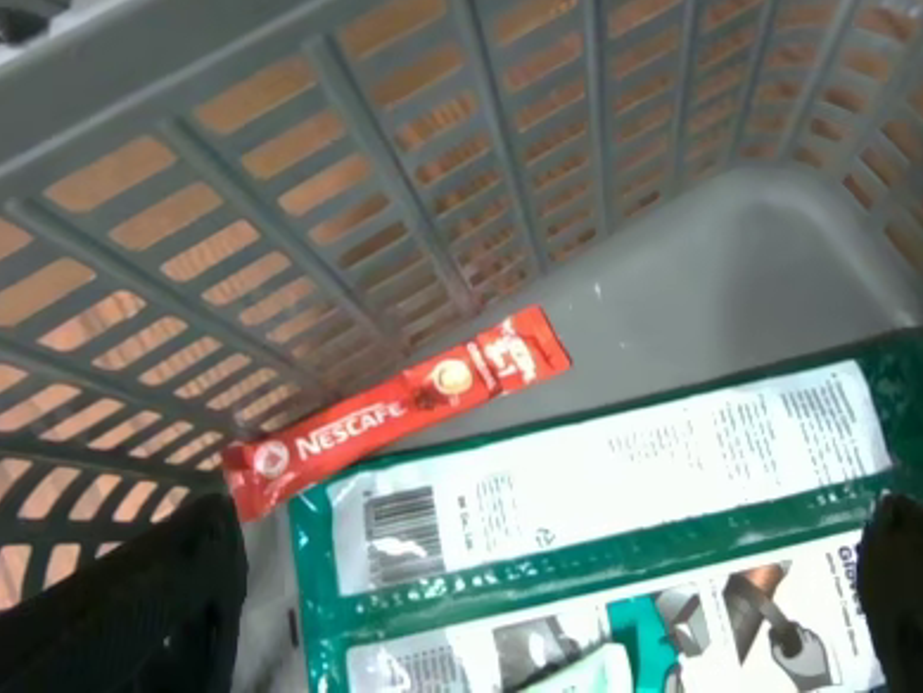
The real width of the barcode at column 404, row 558 is roughly 0.030 m.
The direct distance between the grey basket at column 368, row 84 and the barcode at column 404, row 558 works out to 0.218 m.
In this image, the depth of the grey basket at column 368, row 84 is roughly 0.195 m.
The distance between the lens and the barcode at column 404, row 558 is 0.329 m.
The packet at column 511, row 357 lies at roughly 0.361 m from the camera.
